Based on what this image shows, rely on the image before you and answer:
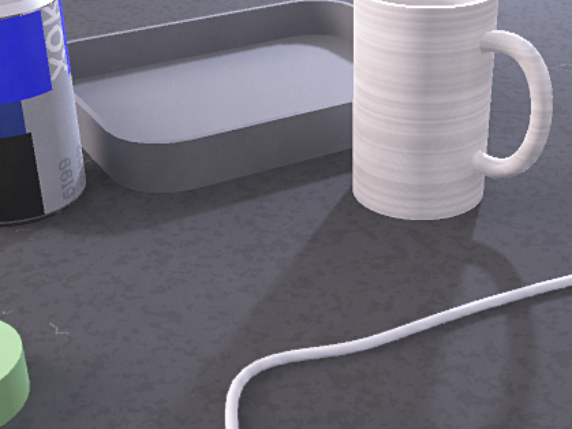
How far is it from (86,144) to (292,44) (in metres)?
0.210

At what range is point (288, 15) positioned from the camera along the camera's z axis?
745 mm

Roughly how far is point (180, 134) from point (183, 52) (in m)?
0.132

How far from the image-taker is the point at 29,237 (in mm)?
504

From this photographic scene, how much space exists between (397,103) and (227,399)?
6.90 inches

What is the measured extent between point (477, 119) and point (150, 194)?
6.85 inches

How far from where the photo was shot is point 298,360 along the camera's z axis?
40.6cm

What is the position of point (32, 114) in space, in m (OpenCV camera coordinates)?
(-0.120, -0.047, 0.490)

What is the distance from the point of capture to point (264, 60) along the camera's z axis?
70.9cm

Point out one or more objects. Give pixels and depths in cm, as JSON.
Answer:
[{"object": "tray", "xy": [216, 93], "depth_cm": 65.8}, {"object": "mug", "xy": [433, 92], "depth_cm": 47.7}]

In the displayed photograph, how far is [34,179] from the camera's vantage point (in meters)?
0.503

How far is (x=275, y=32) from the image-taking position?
745 millimetres

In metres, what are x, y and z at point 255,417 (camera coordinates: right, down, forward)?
(-0.011, 0.075, 0.378)

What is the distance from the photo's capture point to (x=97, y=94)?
2.166ft

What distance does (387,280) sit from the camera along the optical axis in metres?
0.459
